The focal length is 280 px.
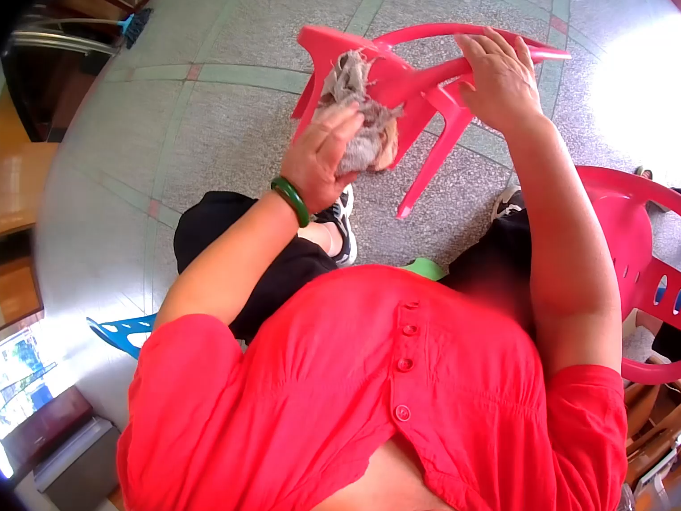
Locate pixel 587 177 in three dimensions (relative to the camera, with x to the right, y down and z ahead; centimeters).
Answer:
(56.1, -18.5, 41.7)

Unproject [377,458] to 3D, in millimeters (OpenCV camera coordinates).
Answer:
(24, 145, 156)

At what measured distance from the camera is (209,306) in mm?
278

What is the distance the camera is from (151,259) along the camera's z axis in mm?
1020

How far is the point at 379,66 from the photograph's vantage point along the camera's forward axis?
298mm

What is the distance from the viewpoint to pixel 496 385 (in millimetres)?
171

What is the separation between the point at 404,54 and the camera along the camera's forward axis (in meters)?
0.63

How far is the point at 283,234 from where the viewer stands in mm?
350

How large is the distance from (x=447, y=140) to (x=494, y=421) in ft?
1.55

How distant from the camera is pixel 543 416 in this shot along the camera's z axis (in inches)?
5.31

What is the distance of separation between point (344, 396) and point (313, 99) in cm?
37.3

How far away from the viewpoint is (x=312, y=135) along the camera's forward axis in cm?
30.4

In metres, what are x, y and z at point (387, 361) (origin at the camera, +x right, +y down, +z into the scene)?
(0.036, 0.083, 0.202)

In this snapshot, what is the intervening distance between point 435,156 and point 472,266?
231 mm

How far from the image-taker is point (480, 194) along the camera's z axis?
67.6cm

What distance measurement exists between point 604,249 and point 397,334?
223mm

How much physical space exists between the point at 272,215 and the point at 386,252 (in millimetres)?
491
